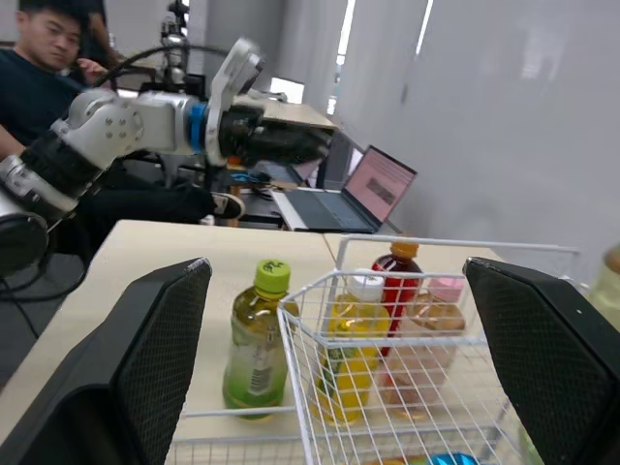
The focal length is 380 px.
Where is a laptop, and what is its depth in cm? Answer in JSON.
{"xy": [380, 181], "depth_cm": 113.2}
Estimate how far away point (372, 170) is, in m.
1.18
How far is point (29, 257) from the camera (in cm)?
31.5
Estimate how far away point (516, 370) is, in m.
0.08
